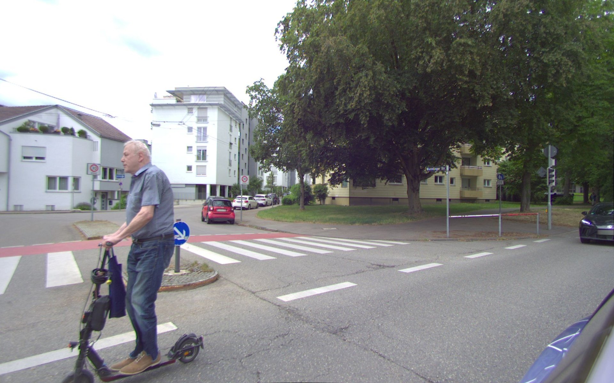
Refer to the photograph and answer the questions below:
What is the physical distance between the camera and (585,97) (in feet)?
62.1

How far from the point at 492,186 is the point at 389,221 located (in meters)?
30.3

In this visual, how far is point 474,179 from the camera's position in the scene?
41030 millimetres

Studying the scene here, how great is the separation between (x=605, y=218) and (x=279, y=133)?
68.4 ft

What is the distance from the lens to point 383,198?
33383 mm

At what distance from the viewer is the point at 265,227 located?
16887 mm

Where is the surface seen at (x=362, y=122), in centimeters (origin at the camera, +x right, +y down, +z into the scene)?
(308, -328, 1649)

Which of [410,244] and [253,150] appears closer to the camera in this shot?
[410,244]

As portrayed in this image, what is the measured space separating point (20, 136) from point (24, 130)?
27.0 inches

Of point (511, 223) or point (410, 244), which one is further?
point (511, 223)

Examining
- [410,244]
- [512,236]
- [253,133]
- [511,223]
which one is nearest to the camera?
[410,244]

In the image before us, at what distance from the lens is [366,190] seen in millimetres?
32551

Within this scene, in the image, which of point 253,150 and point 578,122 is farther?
point 253,150

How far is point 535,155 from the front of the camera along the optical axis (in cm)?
2376

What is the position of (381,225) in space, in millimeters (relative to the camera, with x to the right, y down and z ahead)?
(4217, 1938, 16961)

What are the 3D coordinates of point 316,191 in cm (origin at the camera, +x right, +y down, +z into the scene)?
(152, 37, 3498)

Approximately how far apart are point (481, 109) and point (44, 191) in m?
37.2

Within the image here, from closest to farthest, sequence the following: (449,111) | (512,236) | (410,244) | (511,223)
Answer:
(410,244)
(512,236)
(449,111)
(511,223)

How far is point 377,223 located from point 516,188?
36489 millimetres

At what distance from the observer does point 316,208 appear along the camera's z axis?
27846mm

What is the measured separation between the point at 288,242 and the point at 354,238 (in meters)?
3.02

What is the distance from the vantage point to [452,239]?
12557 mm

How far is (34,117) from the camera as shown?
32.2 m
